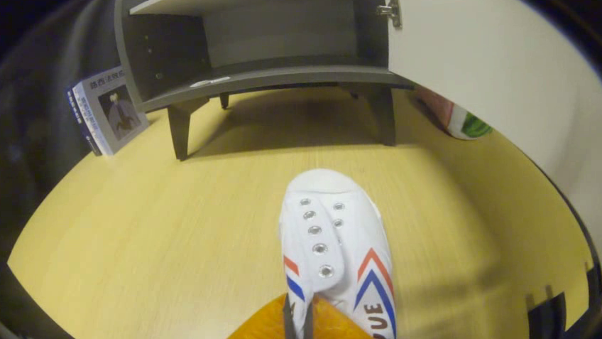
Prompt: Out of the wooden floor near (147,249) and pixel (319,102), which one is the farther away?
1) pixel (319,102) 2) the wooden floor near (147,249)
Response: 1

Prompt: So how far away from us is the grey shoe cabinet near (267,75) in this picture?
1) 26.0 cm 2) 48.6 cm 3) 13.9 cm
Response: 1

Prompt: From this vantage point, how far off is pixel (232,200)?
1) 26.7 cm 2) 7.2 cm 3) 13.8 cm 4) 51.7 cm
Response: 1

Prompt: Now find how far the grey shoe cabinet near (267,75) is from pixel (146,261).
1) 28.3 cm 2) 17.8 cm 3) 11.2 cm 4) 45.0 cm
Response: 1

